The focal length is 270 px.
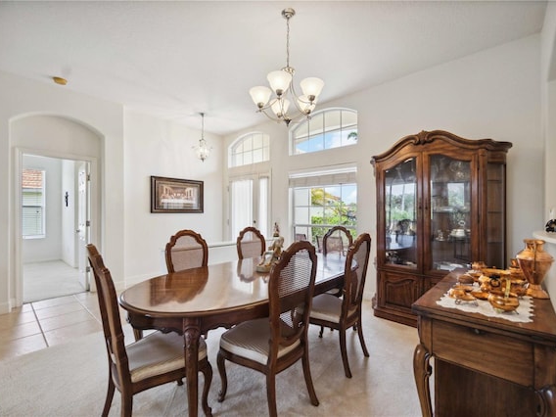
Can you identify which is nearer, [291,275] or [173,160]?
[291,275]

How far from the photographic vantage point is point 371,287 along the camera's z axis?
12.2 ft

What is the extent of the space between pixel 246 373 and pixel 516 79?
3.62 m

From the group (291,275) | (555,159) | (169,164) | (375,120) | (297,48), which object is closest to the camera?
(291,275)

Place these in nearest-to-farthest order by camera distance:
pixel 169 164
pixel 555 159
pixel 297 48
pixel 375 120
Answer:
pixel 555 159 → pixel 297 48 → pixel 375 120 → pixel 169 164

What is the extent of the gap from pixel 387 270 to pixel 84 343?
3112 millimetres

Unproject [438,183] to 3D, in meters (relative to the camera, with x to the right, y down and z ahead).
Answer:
(1.65, -0.26, 2.79)

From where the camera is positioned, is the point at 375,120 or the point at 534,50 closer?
the point at 534,50

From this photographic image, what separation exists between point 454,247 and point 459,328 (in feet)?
6.20

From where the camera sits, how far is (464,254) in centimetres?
267

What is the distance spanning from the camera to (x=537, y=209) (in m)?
2.52

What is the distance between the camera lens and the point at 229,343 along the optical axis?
1.69m

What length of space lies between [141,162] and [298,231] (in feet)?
9.68

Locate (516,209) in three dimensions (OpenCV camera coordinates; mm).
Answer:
(2324, 14, 2626)

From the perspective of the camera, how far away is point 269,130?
16.4 ft

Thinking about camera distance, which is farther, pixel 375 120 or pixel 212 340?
pixel 375 120

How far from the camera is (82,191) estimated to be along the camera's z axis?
14.9 ft

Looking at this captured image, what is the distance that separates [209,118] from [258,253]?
9.50ft

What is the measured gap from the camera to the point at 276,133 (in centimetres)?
487

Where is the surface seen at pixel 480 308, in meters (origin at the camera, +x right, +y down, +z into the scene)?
(0.90, 0.45, 1.21)

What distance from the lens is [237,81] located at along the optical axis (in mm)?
3506

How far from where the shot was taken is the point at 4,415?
1692mm

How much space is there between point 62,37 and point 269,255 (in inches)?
111
